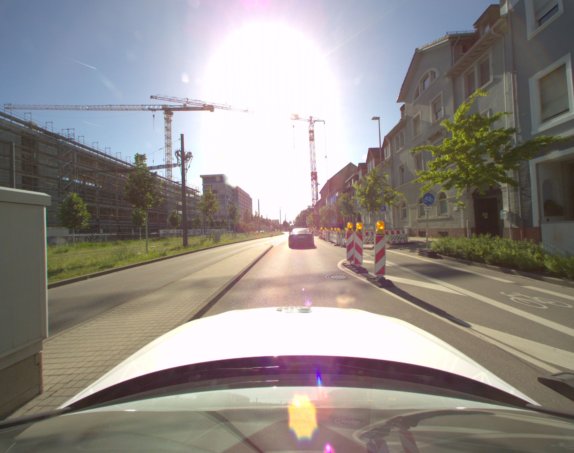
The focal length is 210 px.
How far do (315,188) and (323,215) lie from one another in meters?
6.27

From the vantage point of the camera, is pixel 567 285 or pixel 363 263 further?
pixel 363 263

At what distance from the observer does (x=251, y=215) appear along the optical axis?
43558mm

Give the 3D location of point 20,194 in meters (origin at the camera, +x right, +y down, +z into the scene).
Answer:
(-2.23, -0.25, 1.77)

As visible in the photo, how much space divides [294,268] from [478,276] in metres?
5.39

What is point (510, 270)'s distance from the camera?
6.43m

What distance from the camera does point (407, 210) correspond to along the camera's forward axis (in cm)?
2131

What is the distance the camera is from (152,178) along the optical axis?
13577mm

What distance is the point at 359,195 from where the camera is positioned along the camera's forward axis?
63.4 feet

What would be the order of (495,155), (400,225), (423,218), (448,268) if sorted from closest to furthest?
(448,268), (495,155), (423,218), (400,225)

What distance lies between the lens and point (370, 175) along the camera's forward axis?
18.6 meters

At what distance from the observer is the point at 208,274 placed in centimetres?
653

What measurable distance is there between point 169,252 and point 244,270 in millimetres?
8054

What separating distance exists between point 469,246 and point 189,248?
15517mm

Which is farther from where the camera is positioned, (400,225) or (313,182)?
(313,182)

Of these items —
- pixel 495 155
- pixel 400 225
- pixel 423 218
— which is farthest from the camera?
pixel 400 225

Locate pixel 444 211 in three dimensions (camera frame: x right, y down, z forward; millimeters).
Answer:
(11685, -1005, 16381)

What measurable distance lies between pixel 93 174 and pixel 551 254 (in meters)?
68.6

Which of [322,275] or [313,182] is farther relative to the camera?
[313,182]

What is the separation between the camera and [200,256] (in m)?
11.8

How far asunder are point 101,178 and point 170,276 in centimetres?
6368

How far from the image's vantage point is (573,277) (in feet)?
17.3

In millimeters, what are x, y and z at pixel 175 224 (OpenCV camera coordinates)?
(-23539, -122, 43947)
